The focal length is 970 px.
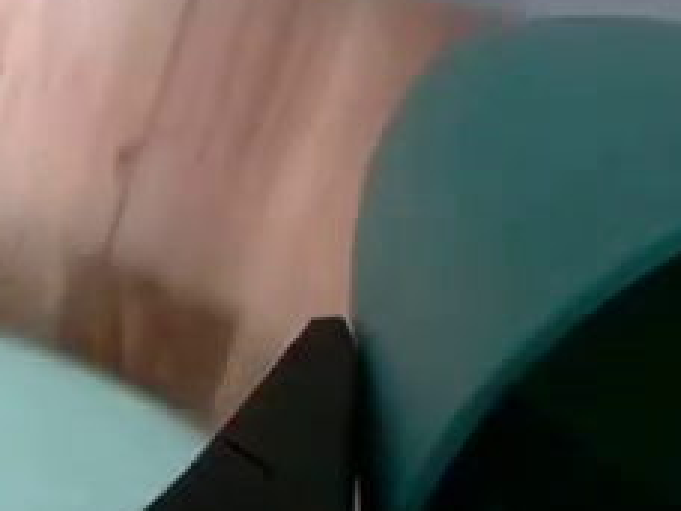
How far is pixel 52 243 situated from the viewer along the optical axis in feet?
0.678

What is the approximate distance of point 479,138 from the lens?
10.9 cm

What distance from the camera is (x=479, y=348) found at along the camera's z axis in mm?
74

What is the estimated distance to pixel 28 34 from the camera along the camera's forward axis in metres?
0.193

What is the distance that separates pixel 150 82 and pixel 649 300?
0.109 meters

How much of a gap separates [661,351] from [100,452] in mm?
132

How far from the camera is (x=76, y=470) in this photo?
0.730ft

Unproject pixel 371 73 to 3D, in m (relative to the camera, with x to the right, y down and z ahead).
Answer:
(0.006, -0.038, 0.201)

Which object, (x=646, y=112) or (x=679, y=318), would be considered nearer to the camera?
(x=646, y=112)

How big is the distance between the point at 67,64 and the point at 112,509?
0.338 ft

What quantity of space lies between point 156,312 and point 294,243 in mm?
34

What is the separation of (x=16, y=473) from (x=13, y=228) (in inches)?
2.31

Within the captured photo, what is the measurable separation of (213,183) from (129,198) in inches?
0.72

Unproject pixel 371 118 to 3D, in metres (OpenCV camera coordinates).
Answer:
(0.006, -0.029, 0.204)

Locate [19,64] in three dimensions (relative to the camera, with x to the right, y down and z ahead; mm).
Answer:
(-67, -40, 194)

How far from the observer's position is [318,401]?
0.083m

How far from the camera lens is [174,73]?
0.198m

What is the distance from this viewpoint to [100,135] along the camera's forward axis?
0.657 feet

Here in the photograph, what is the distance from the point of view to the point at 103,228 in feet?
0.678
